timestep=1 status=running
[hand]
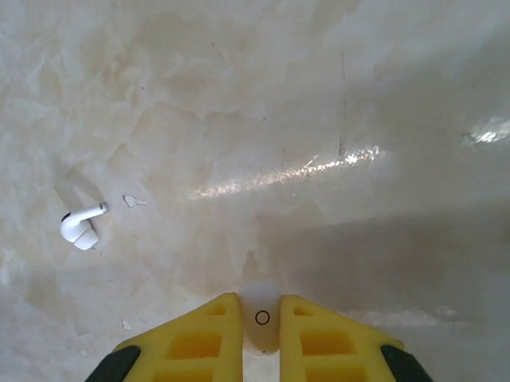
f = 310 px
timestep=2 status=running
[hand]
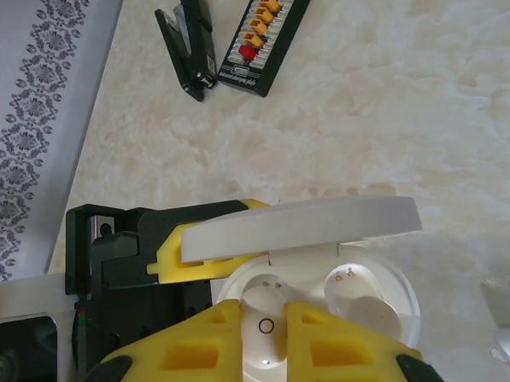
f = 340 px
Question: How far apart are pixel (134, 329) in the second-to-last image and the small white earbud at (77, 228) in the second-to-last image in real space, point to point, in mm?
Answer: 68 millimetres

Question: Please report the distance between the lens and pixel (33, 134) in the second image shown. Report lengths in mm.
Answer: 577 millimetres

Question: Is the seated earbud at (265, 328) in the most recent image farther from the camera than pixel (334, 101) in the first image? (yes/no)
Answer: no

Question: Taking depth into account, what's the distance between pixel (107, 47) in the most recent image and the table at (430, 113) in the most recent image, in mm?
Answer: 612 millimetres

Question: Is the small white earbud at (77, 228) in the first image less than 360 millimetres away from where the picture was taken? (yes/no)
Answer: yes

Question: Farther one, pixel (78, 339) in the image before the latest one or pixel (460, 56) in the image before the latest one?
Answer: pixel (78, 339) in the image before the latest one

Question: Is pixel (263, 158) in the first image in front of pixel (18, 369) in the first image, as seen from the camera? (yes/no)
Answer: yes

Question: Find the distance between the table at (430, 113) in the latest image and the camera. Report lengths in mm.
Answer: 254 millimetres

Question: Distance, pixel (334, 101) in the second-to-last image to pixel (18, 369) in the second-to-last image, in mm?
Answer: 318 millimetres

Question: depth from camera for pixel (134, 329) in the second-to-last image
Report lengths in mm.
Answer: 185 millimetres

